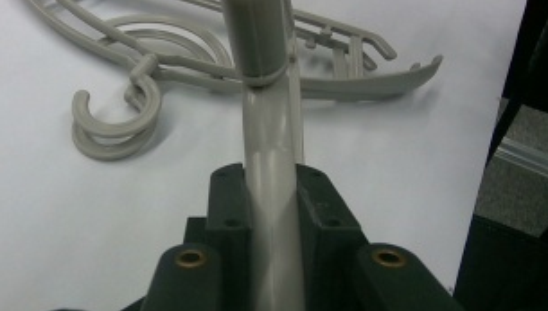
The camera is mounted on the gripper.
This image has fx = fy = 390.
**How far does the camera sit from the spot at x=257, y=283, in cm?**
about 8.5 centimetres

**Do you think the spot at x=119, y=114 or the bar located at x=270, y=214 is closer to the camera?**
the bar located at x=270, y=214

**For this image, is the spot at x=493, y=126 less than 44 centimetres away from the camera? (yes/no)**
yes

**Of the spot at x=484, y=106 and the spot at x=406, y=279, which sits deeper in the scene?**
the spot at x=484, y=106

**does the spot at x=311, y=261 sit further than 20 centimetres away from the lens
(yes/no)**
no

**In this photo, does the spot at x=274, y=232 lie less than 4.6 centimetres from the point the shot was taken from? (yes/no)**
no

